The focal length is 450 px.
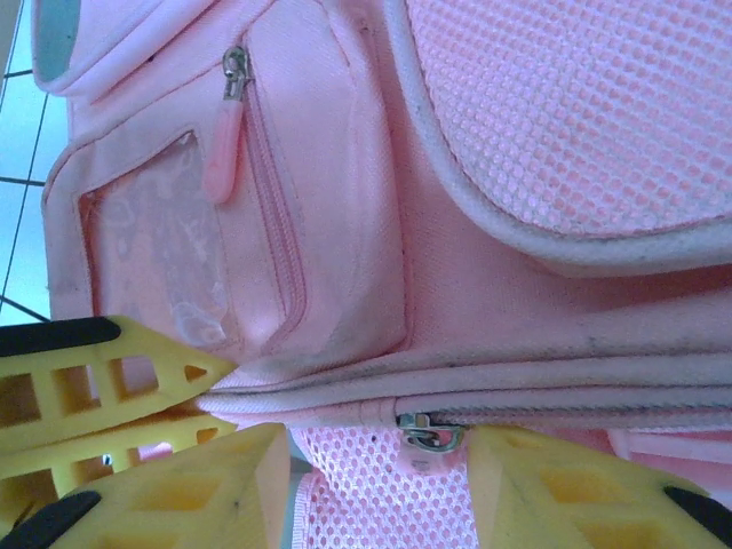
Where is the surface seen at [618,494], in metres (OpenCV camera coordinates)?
(0.036, 0.031, 0.064)

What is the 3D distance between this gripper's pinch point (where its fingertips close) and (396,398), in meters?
0.011

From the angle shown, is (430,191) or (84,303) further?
(84,303)

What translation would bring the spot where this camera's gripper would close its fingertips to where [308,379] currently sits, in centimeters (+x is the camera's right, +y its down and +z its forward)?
(-1.5, -1.1, 1.2)

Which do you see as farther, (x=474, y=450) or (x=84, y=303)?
(x=84, y=303)

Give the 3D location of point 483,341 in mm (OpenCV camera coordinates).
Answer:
(24, 13, 91)

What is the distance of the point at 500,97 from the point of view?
0.087 meters

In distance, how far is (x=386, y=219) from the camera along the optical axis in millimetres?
106

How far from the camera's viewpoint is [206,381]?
121 mm

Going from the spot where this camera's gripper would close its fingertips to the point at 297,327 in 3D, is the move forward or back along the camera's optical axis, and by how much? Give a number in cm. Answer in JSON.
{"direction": "forward", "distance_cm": 3.0}

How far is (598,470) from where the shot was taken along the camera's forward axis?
6.9 centimetres

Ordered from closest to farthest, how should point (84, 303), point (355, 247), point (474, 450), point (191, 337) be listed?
point (474, 450), point (355, 247), point (191, 337), point (84, 303)

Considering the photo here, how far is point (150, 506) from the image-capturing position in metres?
0.066

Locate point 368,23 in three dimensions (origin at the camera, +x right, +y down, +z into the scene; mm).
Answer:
(1, -66, 115)

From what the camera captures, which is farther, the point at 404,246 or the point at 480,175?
the point at 404,246

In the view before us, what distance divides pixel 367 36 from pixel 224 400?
10.0cm

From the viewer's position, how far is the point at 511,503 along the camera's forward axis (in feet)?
0.215

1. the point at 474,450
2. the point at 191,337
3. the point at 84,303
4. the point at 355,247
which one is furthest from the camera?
the point at 84,303

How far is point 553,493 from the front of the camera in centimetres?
7.1

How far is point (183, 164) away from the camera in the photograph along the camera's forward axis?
153 millimetres

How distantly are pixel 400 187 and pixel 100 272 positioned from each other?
13.6 centimetres

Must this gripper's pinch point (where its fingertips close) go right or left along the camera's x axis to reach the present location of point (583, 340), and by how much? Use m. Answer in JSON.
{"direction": "right", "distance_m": 0.037}

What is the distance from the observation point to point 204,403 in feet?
0.392

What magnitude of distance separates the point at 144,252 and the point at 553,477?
0.153 metres

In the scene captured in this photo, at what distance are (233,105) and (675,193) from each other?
0.369 ft

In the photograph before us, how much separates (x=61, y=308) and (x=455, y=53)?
0.186 metres
